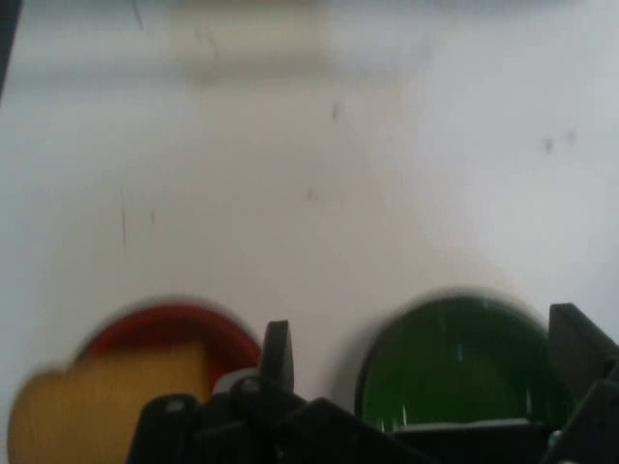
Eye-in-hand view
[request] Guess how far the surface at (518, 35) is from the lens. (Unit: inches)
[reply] Approx. 20.5 in
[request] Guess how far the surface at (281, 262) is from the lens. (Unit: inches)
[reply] Approx. 18.7 in
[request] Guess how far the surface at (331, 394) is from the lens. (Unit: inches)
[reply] Approx. 17.8 in
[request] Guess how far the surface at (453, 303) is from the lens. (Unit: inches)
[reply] Approx. 16.2 in
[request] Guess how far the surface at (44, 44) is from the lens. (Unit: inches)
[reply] Approx. 20.7 in
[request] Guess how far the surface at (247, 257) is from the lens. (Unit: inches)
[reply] Approx. 18.7 in
